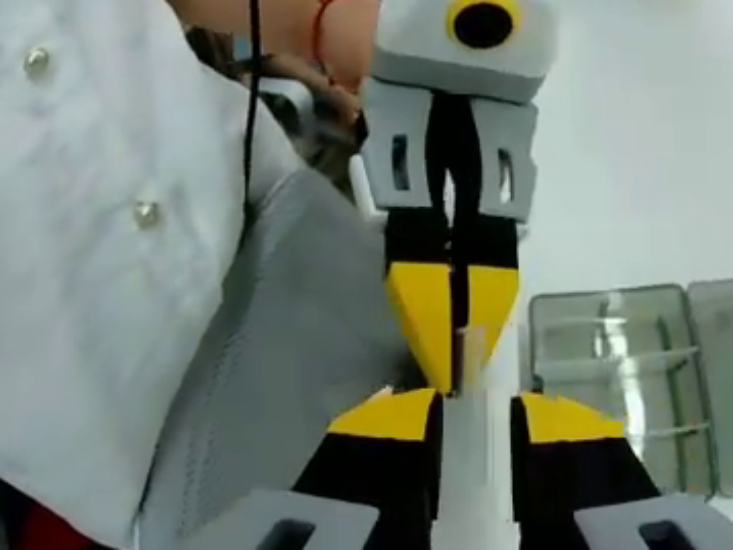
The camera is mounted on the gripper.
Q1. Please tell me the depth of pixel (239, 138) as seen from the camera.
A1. 23.7 centimeters

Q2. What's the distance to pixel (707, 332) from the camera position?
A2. 23.6 centimeters

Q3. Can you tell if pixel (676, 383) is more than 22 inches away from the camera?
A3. no

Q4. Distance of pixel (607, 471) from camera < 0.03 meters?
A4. no

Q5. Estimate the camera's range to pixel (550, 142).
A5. 40.9 centimeters

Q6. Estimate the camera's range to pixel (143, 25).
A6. 18.2 centimeters

